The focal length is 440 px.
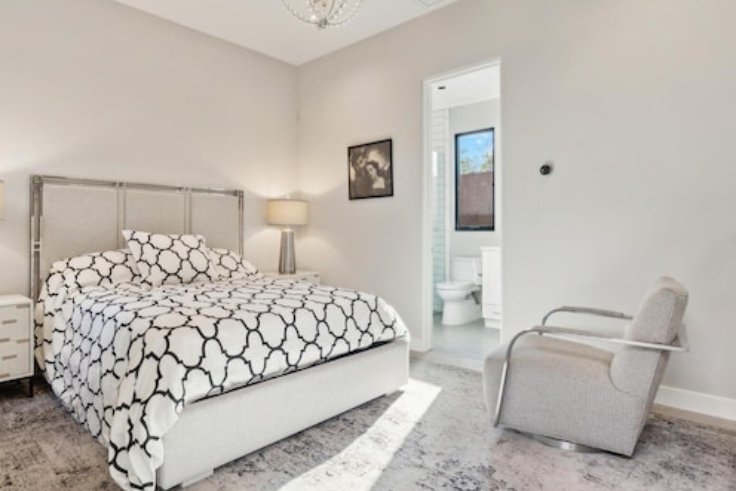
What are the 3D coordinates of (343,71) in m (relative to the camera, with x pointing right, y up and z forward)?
(-0.27, 1.86, 4.60)

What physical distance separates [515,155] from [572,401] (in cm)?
184

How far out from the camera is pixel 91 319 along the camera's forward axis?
2.46 meters

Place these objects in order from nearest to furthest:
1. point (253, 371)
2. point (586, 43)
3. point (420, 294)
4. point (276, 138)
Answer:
point (253, 371) < point (586, 43) < point (420, 294) < point (276, 138)

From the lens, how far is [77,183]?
3458 mm

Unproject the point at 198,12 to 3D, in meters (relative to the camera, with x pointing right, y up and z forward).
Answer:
(-1.53, 2.10, 3.80)

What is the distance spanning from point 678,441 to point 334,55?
4.31m

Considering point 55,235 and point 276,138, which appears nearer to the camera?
point 55,235

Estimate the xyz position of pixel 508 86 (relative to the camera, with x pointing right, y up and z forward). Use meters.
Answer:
(1.09, 1.24, 3.39)

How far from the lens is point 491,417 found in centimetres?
250

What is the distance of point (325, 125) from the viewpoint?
4.83m

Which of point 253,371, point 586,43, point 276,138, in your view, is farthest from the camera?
point 276,138

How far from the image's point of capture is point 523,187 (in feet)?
11.0

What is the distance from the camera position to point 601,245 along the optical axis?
9.88 feet

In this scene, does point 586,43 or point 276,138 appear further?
point 276,138

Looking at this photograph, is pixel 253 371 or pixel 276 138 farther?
pixel 276 138

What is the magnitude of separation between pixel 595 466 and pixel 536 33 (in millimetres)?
2831

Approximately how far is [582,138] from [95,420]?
11.2 feet

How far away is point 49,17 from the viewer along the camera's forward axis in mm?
3256

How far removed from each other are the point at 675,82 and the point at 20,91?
178 inches

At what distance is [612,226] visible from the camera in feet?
9.73

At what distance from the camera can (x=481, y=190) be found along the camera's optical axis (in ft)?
18.4

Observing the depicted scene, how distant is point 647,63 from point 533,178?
0.99m
